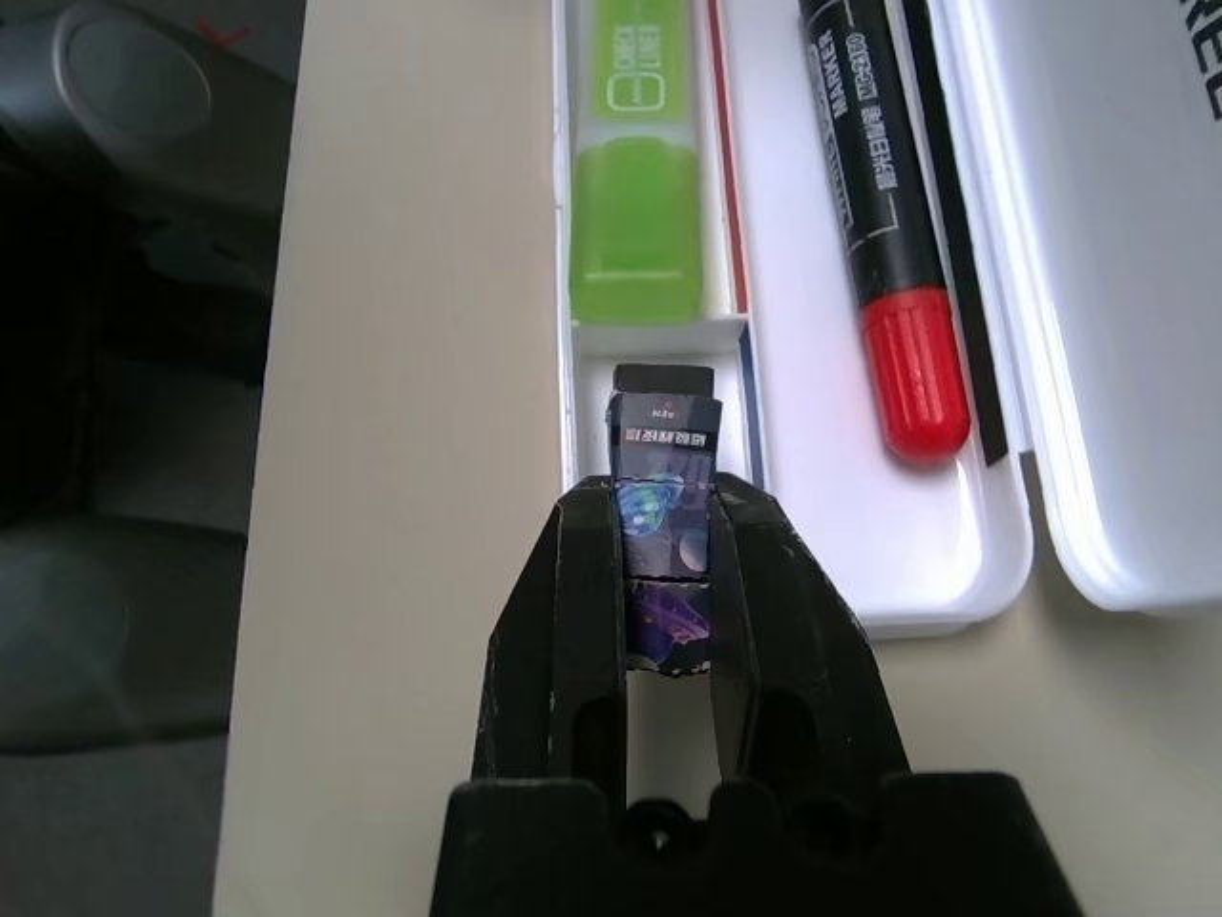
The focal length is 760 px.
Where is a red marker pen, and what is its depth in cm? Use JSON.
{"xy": [854, 71], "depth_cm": 16.6}
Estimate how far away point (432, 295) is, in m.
0.169
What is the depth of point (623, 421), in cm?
11.7
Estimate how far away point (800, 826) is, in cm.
6.4
